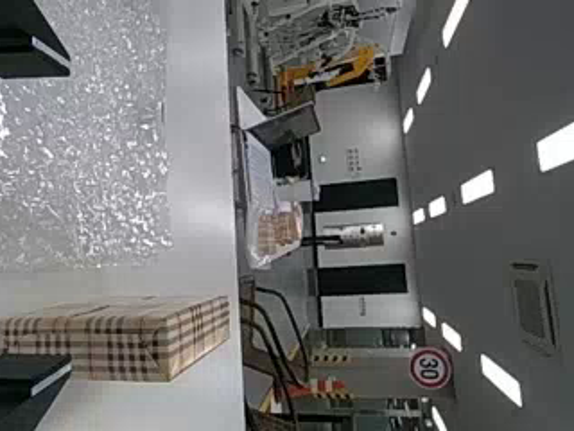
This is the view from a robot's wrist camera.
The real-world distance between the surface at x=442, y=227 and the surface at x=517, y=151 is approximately 3.5 m.
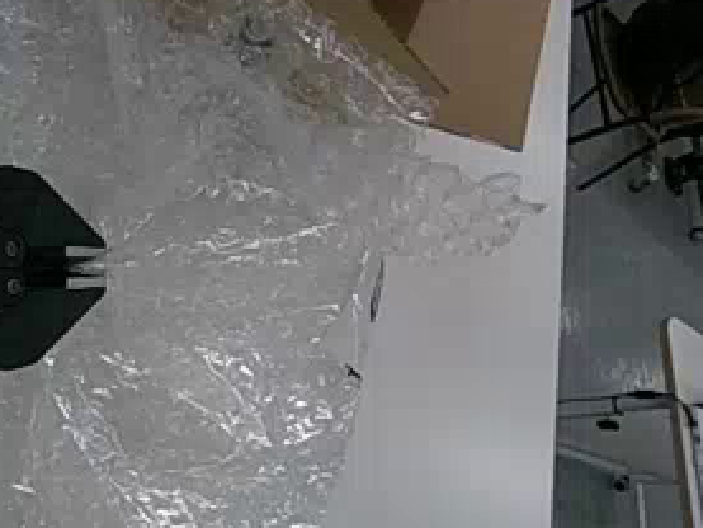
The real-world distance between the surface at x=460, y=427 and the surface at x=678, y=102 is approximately 2.0 m.
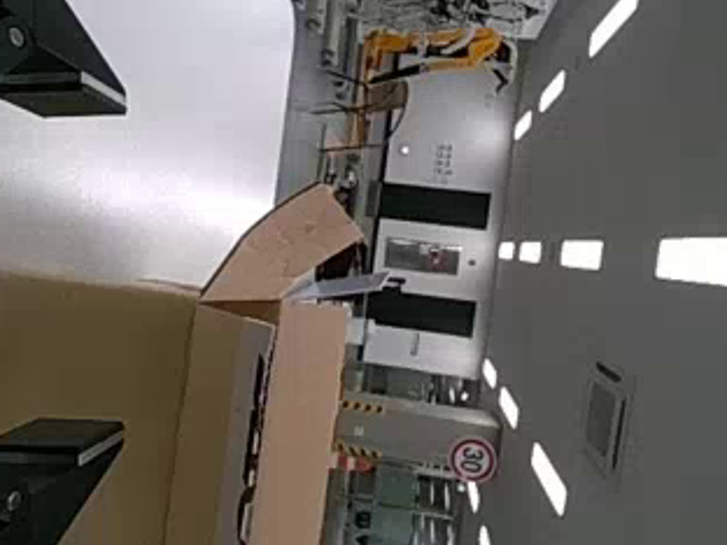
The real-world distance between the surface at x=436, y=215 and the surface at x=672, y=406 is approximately 8.0 m.
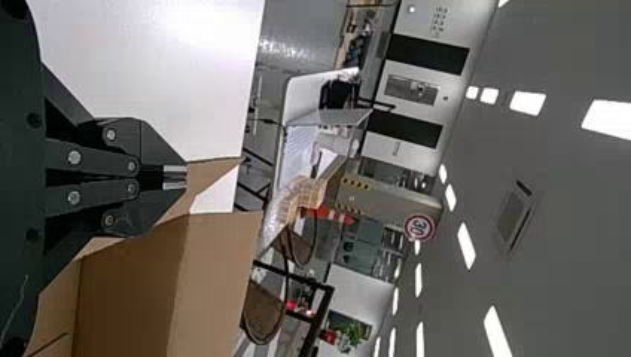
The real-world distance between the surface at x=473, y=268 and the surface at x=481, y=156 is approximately 2.4 m.
